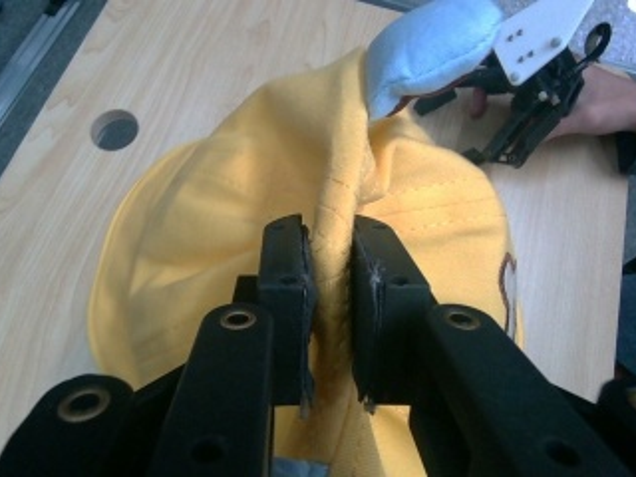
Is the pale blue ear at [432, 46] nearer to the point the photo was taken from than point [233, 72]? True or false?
True
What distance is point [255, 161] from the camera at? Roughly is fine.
0.16 m
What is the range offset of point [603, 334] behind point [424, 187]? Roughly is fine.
0.26 m
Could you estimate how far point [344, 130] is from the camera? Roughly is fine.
0.10 m
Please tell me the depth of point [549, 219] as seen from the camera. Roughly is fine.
0.44 m
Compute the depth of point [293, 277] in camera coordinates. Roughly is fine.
0.08 m
